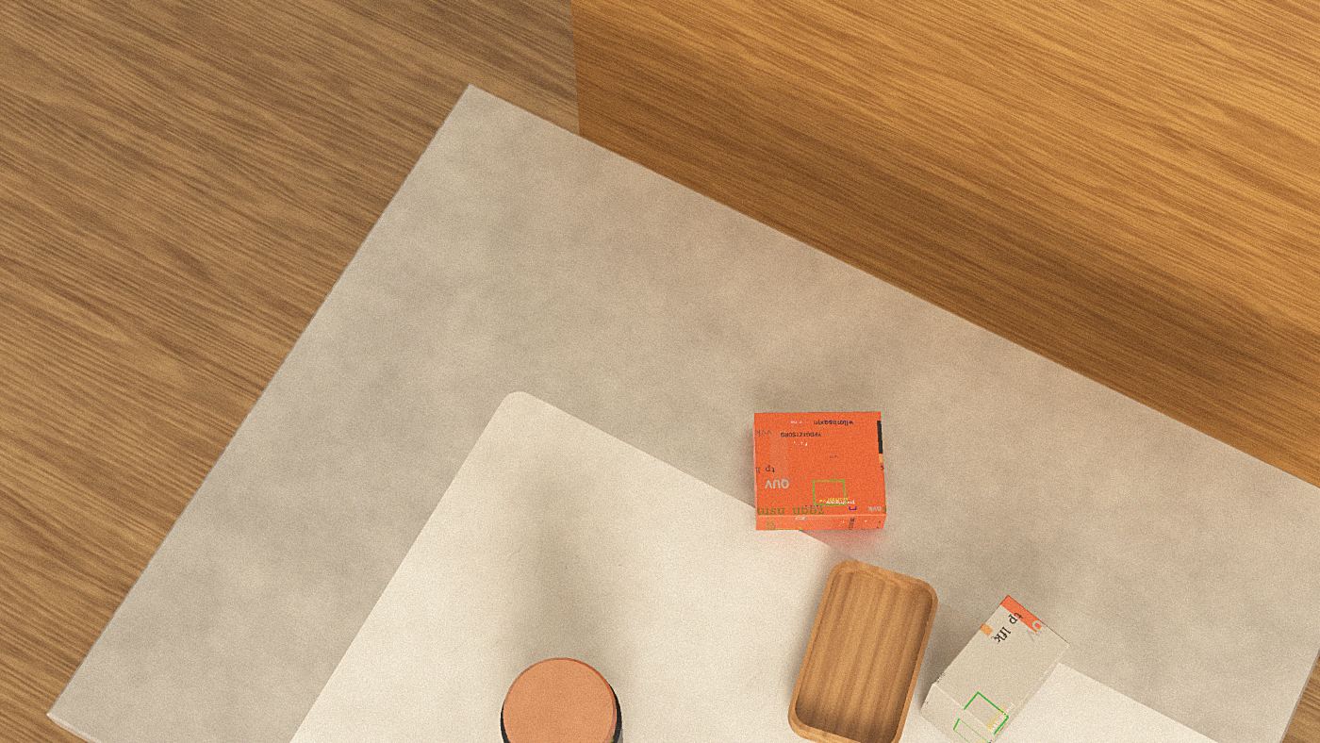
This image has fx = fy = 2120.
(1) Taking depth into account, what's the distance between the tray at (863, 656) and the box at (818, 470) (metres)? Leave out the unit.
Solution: 0.13
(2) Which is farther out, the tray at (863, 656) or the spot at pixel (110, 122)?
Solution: spot at pixel (110, 122)
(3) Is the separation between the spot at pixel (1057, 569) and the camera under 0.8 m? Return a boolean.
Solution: False
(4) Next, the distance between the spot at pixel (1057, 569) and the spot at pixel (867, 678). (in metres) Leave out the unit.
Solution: 0.15
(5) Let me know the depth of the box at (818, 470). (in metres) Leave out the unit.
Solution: 1.41
